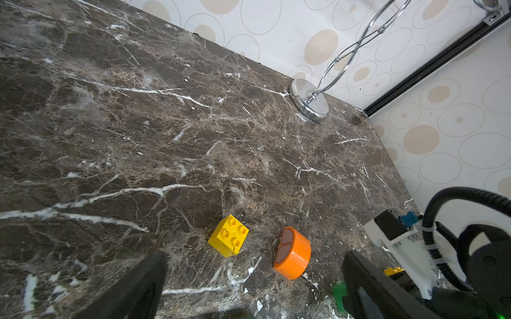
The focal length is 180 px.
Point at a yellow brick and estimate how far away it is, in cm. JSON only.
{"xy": [227, 237], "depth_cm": 20.7}
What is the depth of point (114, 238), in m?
0.190
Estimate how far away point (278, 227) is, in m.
0.297
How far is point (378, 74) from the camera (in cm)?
68.5
